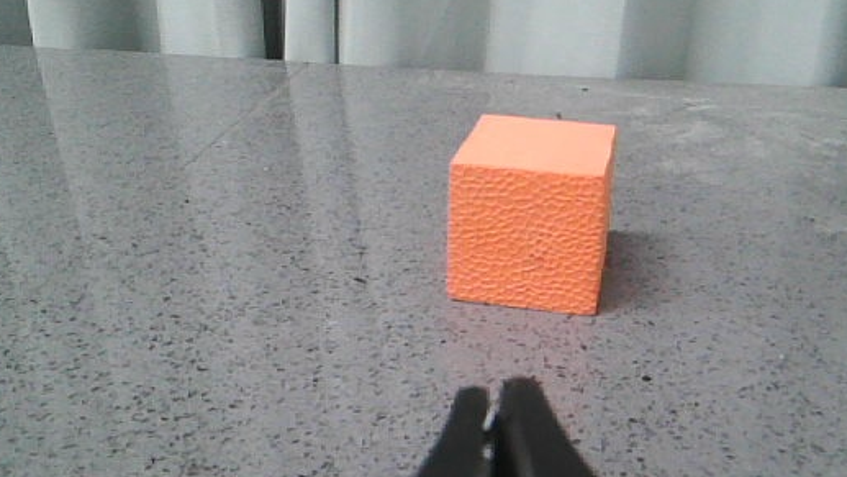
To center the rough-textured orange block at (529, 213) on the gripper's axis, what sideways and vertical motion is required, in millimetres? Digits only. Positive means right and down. (9, 32)
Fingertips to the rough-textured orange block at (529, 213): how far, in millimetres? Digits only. 191
